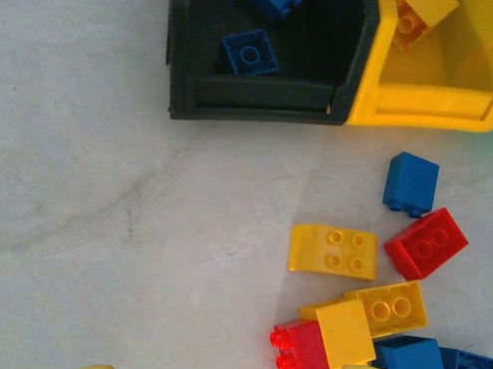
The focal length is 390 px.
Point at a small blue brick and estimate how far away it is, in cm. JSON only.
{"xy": [247, 54], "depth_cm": 27.2}
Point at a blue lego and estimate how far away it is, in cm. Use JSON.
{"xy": [411, 182], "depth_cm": 28.4}
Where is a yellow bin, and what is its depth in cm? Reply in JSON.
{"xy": [480, 68], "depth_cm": 29.1}
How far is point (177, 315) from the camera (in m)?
0.253
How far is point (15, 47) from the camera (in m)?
0.261
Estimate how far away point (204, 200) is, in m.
0.269
